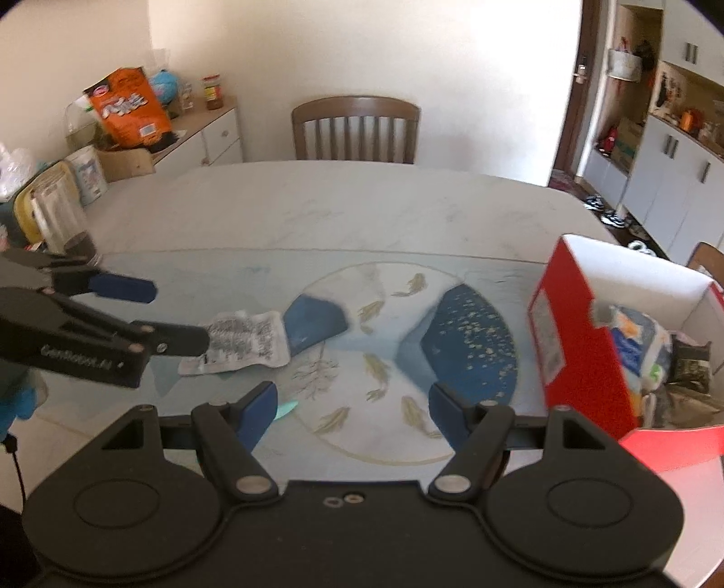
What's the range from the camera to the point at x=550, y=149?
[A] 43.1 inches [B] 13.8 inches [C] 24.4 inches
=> A
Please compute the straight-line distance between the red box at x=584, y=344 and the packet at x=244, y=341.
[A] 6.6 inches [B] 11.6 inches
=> B
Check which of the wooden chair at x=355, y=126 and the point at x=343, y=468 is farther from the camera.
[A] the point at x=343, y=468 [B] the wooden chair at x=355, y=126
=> B
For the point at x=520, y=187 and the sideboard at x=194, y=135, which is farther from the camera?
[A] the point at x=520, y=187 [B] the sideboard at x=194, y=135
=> B
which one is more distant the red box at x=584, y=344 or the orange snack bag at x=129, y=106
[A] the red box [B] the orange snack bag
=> B
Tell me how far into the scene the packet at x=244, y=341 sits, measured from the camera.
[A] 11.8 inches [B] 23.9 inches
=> A
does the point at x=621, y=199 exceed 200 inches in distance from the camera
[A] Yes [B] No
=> B
